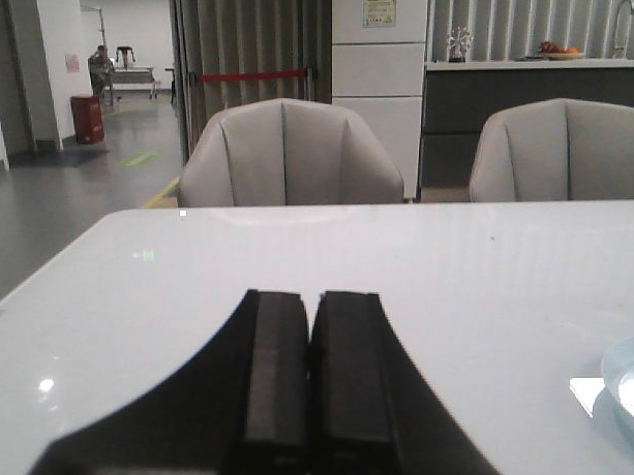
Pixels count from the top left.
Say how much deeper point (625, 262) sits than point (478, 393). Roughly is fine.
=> ~24 cm.
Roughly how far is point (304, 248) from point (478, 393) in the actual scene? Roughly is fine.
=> ~35 cm.
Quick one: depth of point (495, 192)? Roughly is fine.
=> ~101 cm.
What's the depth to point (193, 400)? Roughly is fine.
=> ~8 cm.
